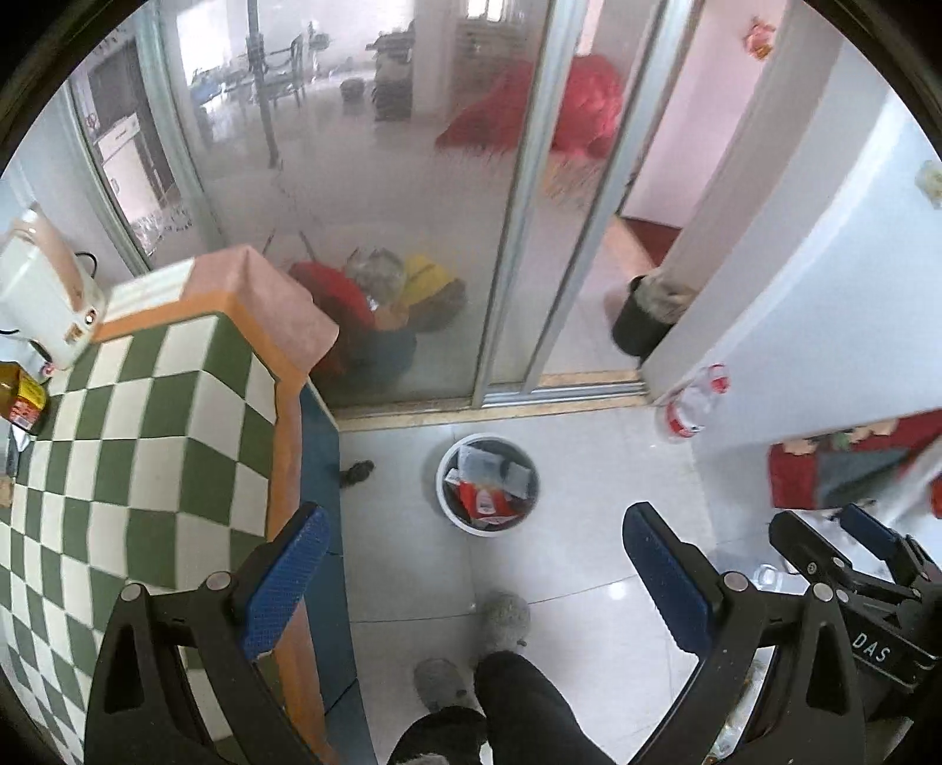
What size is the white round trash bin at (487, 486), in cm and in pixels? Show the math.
True span ≈ 23.9 cm
Edge pixels: (449, 448), (522, 521)
Span in the image = sqrt((522 - 449)^2 + (521 - 448)^2) = 103 px
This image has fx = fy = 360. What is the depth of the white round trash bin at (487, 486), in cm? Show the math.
Depth = focal length * true span / span in the image = 360 * 23.9 / 103 = 83.5 cm
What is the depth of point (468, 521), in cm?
77.0
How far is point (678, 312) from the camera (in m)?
1.105
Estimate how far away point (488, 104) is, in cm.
36.6
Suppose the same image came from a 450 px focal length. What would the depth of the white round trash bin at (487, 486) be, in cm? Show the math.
Depth = focal length * true span / span in the image = 450 * 23.9 / 103 = 104.4 cm
